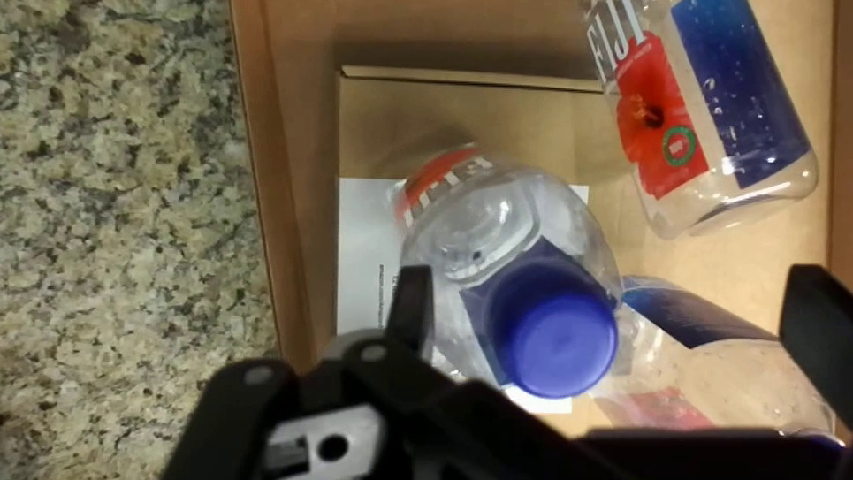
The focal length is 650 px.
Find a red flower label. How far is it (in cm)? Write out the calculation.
Pixel: (653, 119)
Endpoints: (627, 53), (676, 186)
Span in pixels = √((676 - 627)² + (186 - 53)²) = 142 px
Physical span ≈ 6.2 cm
Depth = focal length × physical span / span in pixels = 650 × 6.2 / 142 = 28.4 cm
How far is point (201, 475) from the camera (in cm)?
8.6
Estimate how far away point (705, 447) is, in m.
0.09
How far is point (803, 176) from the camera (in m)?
0.26
